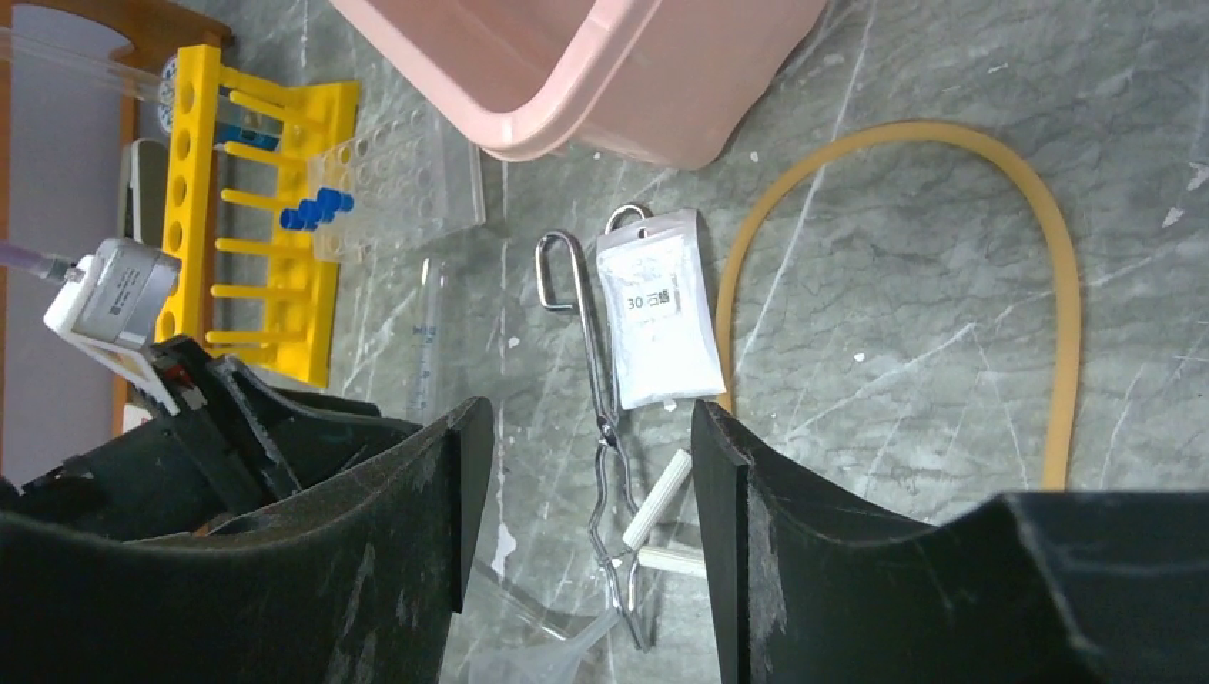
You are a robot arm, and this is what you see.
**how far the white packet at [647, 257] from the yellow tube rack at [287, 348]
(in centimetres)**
Best guess: 32.9 cm.

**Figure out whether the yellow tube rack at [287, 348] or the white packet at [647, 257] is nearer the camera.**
It looks like the white packet is nearer.

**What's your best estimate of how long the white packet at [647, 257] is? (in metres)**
0.095 m, roughly.

